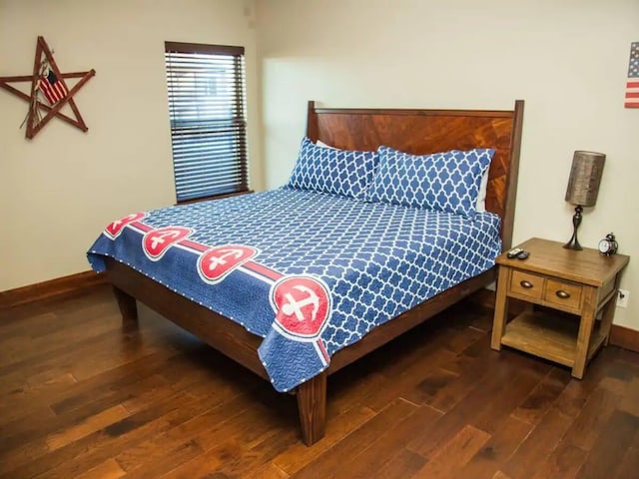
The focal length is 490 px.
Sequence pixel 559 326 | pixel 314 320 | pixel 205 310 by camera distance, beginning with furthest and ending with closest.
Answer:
1. pixel 559 326
2. pixel 205 310
3. pixel 314 320

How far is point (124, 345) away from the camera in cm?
285

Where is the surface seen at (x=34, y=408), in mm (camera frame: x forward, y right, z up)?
(2273, -1332, -791)

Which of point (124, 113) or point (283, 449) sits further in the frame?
point (124, 113)

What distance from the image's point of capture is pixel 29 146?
130 inches

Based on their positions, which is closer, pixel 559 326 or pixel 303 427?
pixel 303 427

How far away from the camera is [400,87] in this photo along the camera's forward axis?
11.5ft

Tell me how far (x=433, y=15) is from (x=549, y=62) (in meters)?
0.85

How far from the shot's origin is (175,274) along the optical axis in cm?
237

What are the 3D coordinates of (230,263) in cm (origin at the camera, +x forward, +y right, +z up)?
(214, -39, -11)

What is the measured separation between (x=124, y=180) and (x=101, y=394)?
1.96 m

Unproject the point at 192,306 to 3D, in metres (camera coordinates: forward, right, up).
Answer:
(2.35, -0.61, -0.33)

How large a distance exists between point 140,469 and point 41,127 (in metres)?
2.51

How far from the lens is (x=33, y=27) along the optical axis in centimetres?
319

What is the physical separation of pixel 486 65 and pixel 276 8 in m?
2.04

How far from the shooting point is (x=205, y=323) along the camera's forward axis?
90.4 inches

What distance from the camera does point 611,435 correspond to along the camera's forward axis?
207 cm

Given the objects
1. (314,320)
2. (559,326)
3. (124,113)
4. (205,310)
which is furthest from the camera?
(124,113)

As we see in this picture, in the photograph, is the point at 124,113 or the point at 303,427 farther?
the point at 124,113

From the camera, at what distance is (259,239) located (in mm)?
2453

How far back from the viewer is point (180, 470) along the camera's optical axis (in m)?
1.89

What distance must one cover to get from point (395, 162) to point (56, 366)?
237cm

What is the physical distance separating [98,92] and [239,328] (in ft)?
8.02
